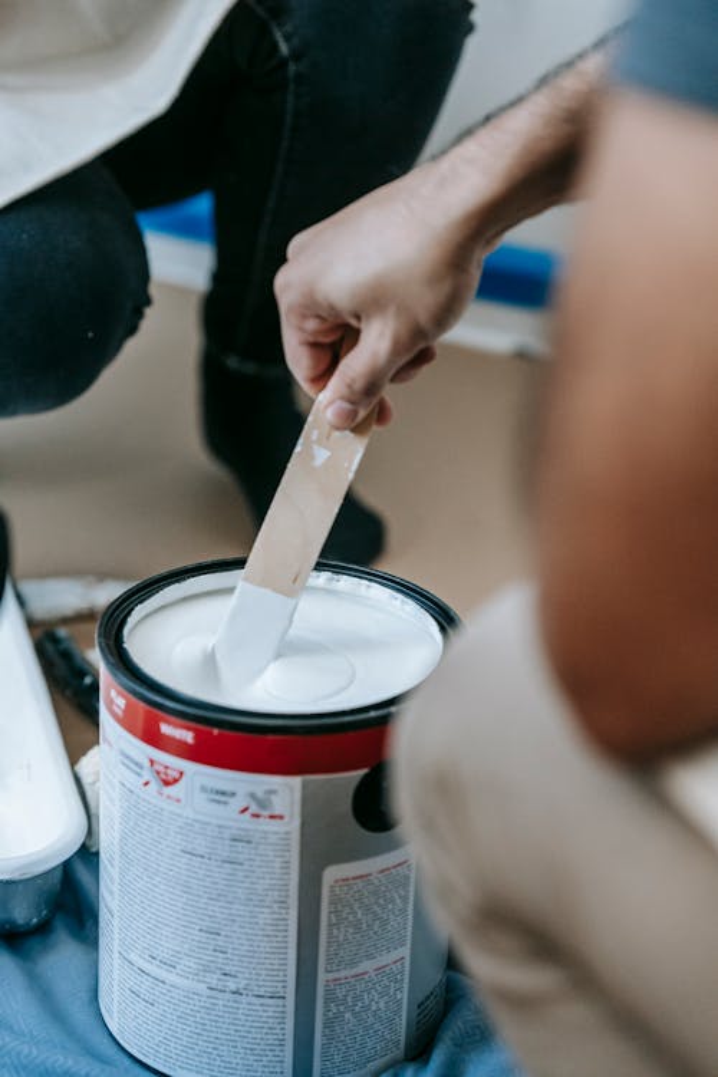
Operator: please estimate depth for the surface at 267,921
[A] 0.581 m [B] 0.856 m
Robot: [B] 0.856 m
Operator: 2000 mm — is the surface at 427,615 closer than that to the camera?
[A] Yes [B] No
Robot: [A] Yes
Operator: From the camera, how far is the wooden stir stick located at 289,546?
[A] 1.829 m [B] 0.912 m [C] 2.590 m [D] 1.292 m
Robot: [B] 0.912 m
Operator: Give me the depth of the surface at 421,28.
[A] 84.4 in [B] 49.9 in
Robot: [B] 49.9 in
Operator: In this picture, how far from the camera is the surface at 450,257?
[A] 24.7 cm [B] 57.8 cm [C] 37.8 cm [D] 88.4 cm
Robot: [D] 88.4 cm
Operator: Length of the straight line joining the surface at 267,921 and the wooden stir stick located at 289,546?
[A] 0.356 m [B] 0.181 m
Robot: [B] 0.181 m
